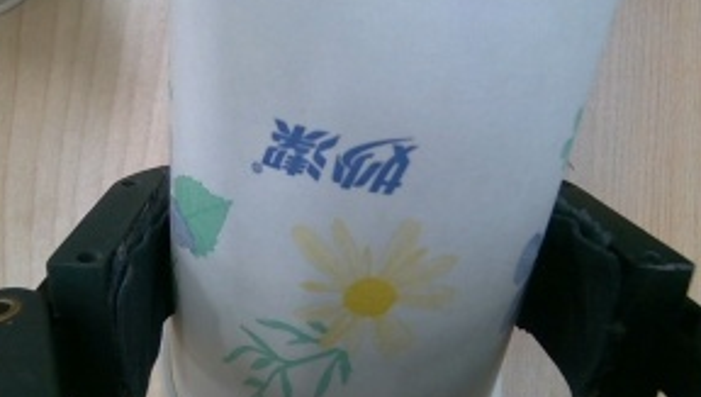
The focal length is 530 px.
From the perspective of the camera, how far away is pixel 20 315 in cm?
6.2

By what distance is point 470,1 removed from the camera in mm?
52

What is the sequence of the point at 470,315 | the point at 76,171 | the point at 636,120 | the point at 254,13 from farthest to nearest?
the point at 636,120
the point at 76,171
the point at 470,315
the point at 254,13

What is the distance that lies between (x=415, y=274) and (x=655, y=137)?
0.516ft

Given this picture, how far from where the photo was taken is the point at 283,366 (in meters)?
0.07

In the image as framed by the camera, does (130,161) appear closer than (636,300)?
No

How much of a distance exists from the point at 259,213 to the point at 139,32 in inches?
5.02

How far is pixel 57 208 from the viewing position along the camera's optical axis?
153 mm

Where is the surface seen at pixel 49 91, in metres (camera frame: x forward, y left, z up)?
(0.157, 0.095, 0.034)

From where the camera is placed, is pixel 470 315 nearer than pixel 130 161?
Yes

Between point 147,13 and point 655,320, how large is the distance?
158 millimetres

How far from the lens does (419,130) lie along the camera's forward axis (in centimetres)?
5.8

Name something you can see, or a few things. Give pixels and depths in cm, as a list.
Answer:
- yellow-centred daisy (371, 276): 6.6 cm

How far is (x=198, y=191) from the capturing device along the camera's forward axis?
68mm

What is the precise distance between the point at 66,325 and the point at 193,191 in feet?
0.08

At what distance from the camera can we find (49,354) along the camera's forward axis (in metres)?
0.06

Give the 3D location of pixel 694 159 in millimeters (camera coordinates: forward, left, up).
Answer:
(192, -114, 13)

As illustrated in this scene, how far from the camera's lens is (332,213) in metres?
0.06
